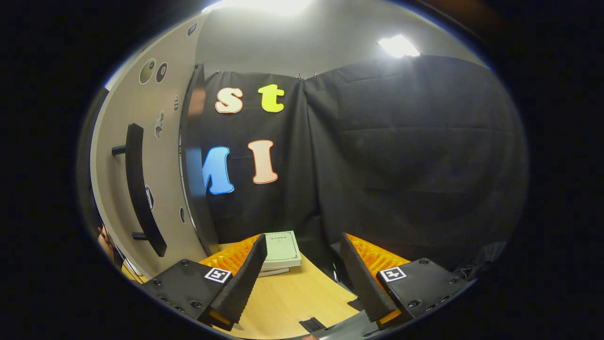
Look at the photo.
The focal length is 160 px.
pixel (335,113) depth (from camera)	0.840 m
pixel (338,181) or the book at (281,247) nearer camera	The book at (281,247)
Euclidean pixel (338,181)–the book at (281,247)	0.526 m
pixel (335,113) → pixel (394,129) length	0.382 m
